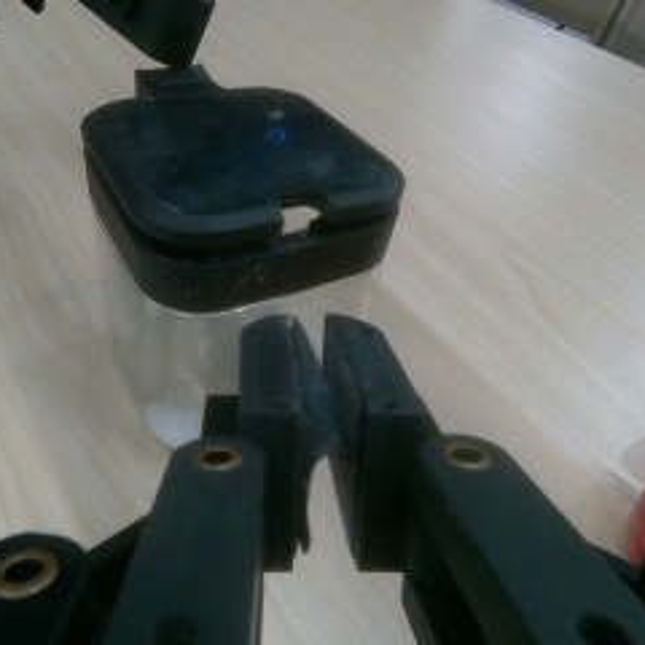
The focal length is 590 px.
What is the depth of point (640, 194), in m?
0.34
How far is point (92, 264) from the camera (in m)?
0.25
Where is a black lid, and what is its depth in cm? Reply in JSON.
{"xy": [210, 154], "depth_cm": 14.9}
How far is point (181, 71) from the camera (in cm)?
18.6
